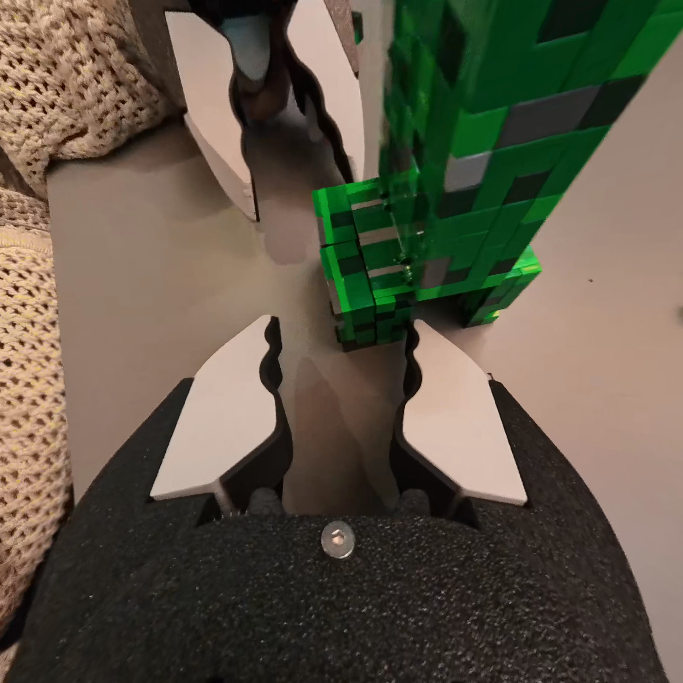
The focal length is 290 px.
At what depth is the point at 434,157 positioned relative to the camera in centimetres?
6.9

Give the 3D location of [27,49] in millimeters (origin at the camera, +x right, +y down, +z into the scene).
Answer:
(-211, -196, 193)

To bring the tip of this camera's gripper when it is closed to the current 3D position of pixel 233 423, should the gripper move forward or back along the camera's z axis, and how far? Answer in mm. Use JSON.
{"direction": "back", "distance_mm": 68}

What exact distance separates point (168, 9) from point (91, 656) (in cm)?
22.2

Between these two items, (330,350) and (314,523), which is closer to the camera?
(314,523)

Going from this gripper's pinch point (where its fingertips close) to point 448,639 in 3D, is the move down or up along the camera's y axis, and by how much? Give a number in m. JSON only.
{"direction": "down", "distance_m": 0.051}

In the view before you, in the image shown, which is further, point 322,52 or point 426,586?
point 322,52

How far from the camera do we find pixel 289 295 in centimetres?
17.4

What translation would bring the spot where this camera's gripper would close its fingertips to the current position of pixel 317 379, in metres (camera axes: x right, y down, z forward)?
(-0.013, 0.030, 0.011)

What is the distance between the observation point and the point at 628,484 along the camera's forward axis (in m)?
0.124

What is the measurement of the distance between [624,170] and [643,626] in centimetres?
23.9

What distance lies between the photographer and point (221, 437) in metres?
0.071

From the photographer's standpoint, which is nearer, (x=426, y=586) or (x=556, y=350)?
(x=426, y=586)

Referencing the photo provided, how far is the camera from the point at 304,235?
0.189 m

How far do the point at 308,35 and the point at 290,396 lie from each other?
18.8cm

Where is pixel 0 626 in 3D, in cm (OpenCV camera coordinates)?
(-22.0, 18.4, 18.5)

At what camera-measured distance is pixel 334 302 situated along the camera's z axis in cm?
11.5

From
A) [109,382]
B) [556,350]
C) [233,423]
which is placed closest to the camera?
[233,423]

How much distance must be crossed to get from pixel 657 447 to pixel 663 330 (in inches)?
2.32

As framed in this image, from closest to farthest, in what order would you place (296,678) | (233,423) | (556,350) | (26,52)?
1. (296,678)
2. (233,423)
3. (556,350)
4. (26,52)

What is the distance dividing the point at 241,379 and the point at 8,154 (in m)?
0.302

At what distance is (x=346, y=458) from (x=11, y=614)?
0.258 meters

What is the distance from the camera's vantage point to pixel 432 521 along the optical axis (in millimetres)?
52

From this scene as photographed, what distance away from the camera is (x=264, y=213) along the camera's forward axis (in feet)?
0.653

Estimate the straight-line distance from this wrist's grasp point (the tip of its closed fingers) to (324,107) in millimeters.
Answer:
119

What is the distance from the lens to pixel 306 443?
0.144 metres

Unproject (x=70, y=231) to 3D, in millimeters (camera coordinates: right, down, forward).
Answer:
(-201, -81, 212)
